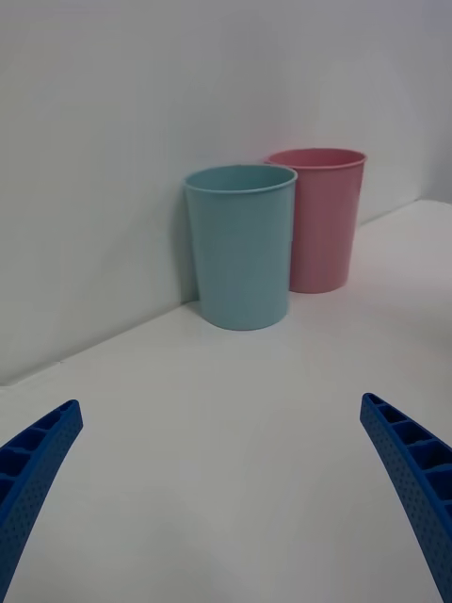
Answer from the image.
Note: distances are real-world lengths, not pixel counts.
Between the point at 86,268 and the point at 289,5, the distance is 51.6 cm.
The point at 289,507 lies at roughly 34.0 cm from the camera.
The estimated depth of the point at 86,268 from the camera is 53.5 cm.
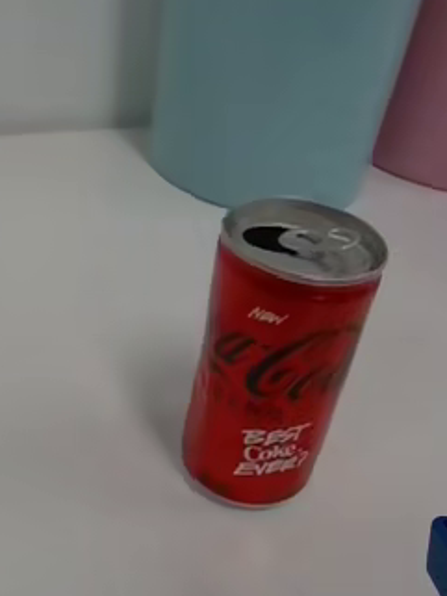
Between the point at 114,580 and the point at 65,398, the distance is 9.1 cm.
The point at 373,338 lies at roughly 37.0 cm from the camera.
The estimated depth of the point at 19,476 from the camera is 25.8 cm.
